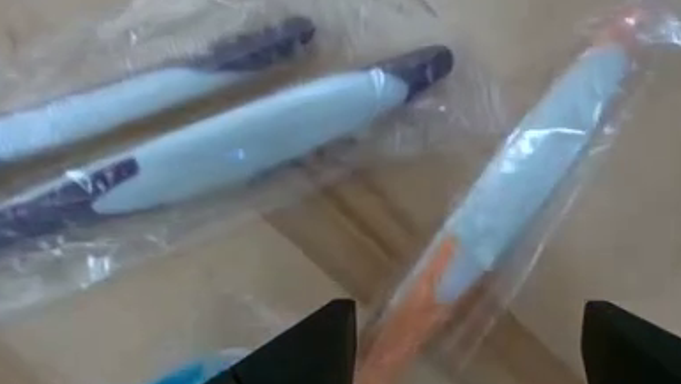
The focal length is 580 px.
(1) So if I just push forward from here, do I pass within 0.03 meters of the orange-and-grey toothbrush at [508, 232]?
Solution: Yes
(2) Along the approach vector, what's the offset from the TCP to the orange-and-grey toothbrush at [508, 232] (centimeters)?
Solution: 1.3
